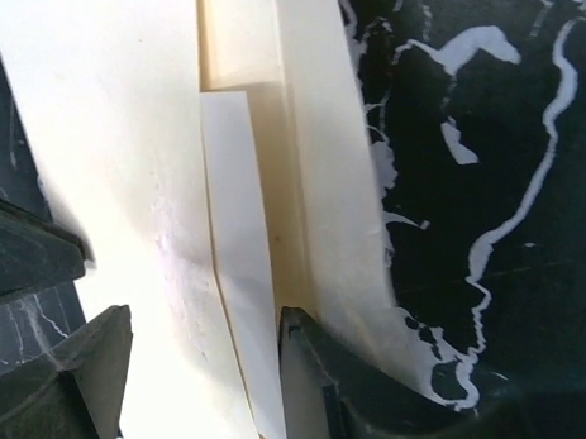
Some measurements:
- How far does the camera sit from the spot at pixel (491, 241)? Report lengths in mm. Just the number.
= 135
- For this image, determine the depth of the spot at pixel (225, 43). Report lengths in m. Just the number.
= 0.141
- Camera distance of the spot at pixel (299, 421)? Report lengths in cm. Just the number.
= 10.7
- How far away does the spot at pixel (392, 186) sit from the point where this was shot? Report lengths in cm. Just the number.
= 14.0
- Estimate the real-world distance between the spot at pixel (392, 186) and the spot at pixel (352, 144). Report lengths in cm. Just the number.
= 1.5
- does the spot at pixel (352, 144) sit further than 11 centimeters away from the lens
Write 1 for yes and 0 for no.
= 1
